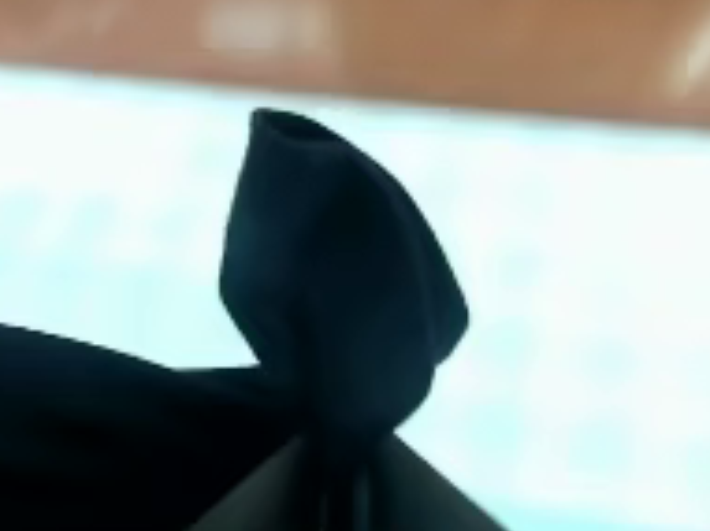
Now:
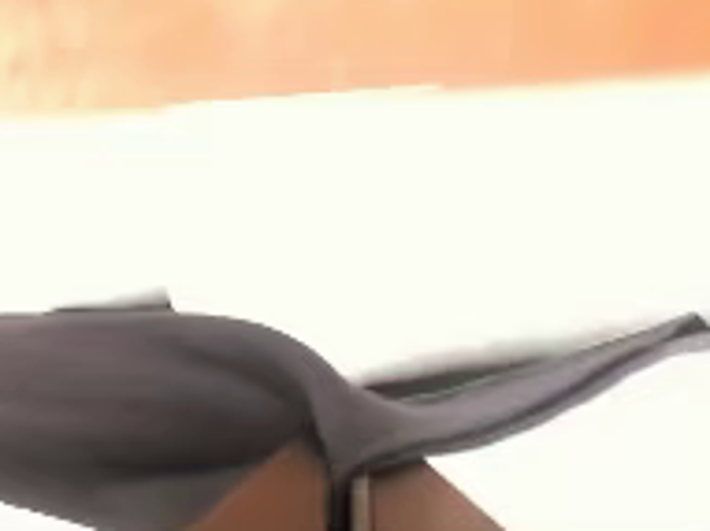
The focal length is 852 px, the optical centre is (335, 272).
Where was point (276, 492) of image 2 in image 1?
on the gripper
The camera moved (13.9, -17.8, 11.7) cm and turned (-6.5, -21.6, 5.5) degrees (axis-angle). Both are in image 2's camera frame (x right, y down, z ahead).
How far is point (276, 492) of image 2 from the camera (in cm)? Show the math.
Same point in image 1: it moves with the camera, so can't triangulate
Depth by eye ≈ 14.9 cm
